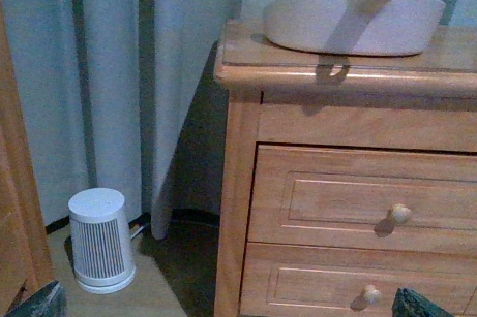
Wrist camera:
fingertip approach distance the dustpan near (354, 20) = 41.0 centimeters
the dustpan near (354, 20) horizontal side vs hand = right
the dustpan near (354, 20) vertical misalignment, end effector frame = up by 2.9 centimeters
